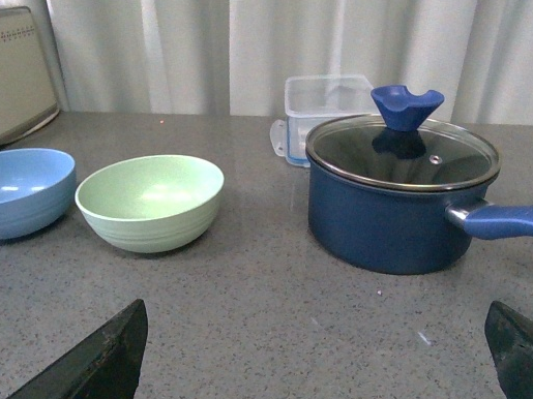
### the green bowl, width
approximately 0.122 metres

### distance camera the green bowl
approximately 0.429 metres

